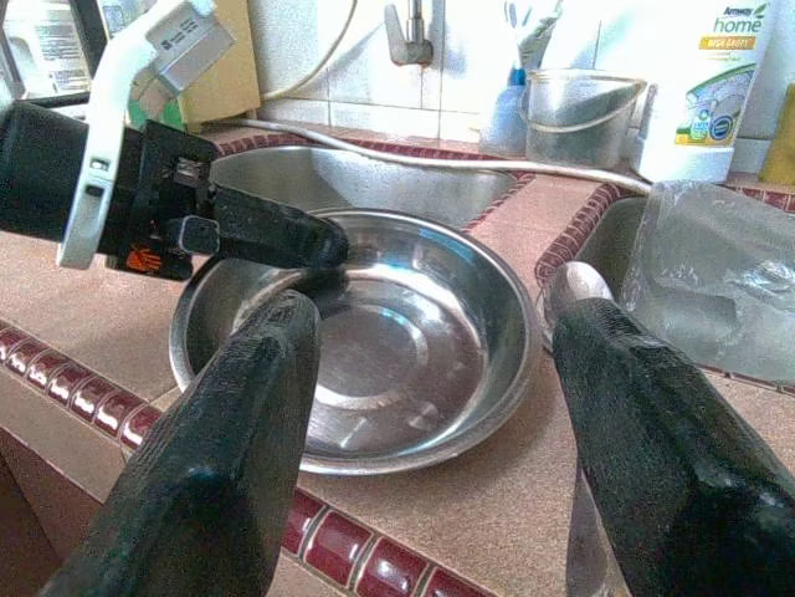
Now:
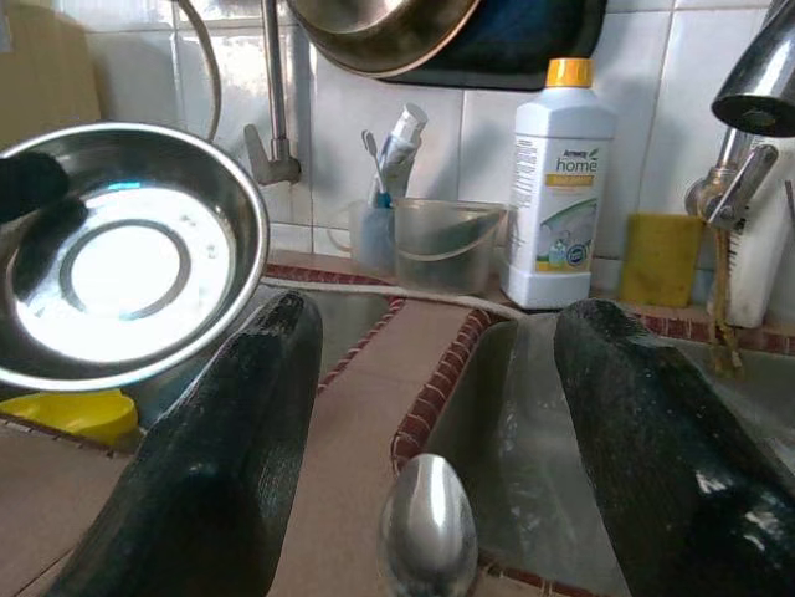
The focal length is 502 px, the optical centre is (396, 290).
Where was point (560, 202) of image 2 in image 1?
[712, 67]
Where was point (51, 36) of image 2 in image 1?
out of view
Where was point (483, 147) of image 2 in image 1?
[626, 18]
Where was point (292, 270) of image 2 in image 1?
[422, 151]
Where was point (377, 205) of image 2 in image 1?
[510, 83]
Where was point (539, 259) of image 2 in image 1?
[680, 131]
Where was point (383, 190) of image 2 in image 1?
[518, 66]
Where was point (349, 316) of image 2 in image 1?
[476, 193]
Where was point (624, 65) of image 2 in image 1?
out of view
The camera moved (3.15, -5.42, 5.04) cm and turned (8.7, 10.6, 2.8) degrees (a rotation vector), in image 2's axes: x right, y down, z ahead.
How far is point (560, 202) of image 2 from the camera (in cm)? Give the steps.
Same point in image 1: (712, 67)
Lens distortion: small
Without the rotation = (712, 67) rotated by (-8.7, -10.6, -2.8) degrees = (575, 157)
Shift in y = 157 - 202 = -45 px
Pixels from centre = 157 - 290 = -133 px
Depth = (focal length * move down - pixels from centre * move ahead) / shift = (502 * (-5.42) - (-133) * 5.04) / (-45) = (-2720.84 - (-670.32)) / (-45) = -2050.52 / (-45) = 45.6 cm
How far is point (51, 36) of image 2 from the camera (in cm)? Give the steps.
Same point in image 1: out of view, so can't triangulate
Depth by eye: about 60.8 cm
